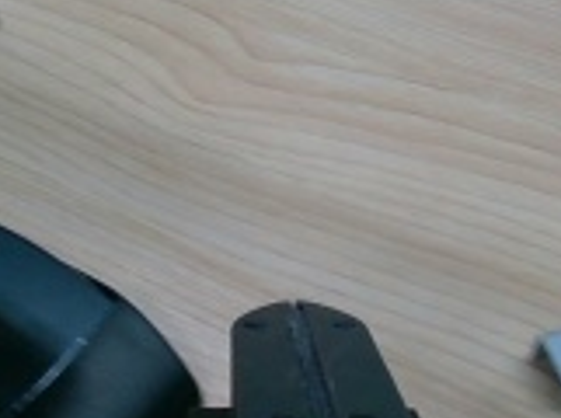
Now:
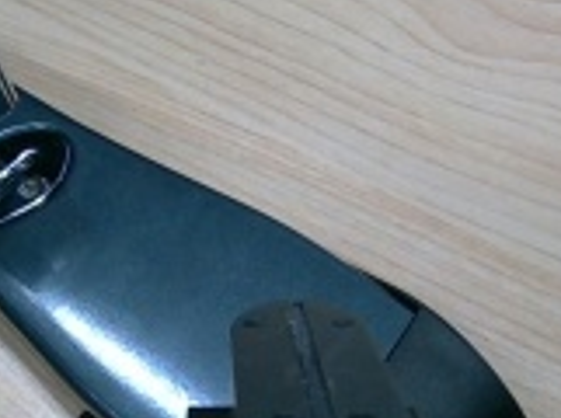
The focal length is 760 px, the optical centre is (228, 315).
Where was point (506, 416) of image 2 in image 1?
[175, 372]
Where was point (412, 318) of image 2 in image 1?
[110, 305]
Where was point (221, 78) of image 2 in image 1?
[7, 125]
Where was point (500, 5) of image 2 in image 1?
[232, 64]
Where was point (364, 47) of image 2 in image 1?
[123, 98]
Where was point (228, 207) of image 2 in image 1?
out of view
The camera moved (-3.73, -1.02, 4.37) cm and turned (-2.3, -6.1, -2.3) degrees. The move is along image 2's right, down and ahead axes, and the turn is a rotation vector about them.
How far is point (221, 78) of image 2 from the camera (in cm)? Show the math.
In image 1: (7, 125)
Lens distortion: small
Without the rotation = (7, 125) rotated by (2.3, 6.1, 2.3) degrees = (99, 90)
Shift in x = 99 - 221 = -122 px
Pixels from centre = 99 - 228 = -129 px
Depth = (focal length * move right - pixels from centre * move ahead) / shift = (760 * (-3.73) - (-129) * 4.37) / (-122) = (-2834.8 - (-563.73)) / (-122) = -2271.07 / (-122) = 18.6 cm
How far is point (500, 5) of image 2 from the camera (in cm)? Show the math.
In image 1: (232, 64)
Lens distortion: small
Without the rotation = (232, 64) rotated by (2.3, 6.1, 2.3) degrees = (325, 30)
Shift in x = 325 - 500 = -175 px
Pixels from centre = 325 - 228 = 97 px
Depth = (focal length * move right - pixels from centre * move ahead) / shift = (760 * (-3.73) - 97 * 4.37) / (-175) = (-2834.8 - 423.89) / (-175) = -3258.69 / (-175) = 18.6 cm
